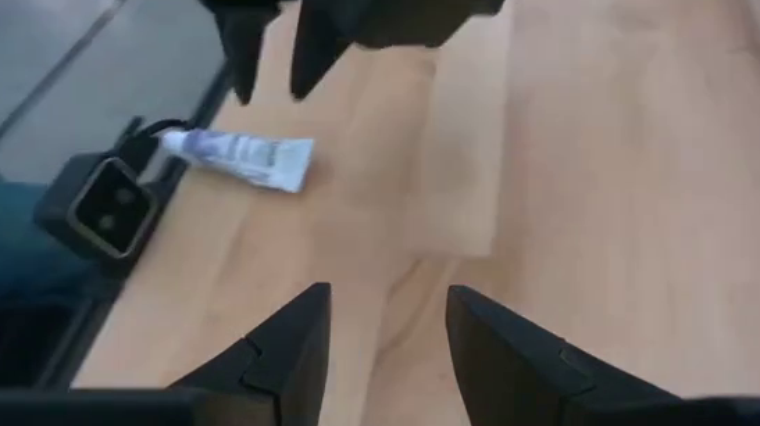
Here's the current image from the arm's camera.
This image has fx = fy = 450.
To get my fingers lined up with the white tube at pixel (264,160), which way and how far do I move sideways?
6.4 centimetres left
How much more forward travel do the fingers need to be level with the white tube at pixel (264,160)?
16.1 centimetres
